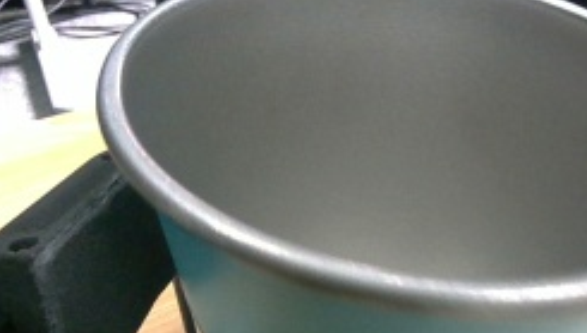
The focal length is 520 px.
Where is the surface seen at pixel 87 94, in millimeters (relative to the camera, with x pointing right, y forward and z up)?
(-563, 1501, 200)

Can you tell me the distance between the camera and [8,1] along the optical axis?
1751mm

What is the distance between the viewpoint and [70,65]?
161.1 centimetres

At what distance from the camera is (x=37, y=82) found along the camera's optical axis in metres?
1.57

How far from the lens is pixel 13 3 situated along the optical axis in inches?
69.48

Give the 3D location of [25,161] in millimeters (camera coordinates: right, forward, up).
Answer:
(-154, 320, 3)

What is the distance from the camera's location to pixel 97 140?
0.33m

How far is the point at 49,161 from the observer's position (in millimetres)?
319

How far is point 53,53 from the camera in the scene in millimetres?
1664

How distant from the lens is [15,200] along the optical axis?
293mm

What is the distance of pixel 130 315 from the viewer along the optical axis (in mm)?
82
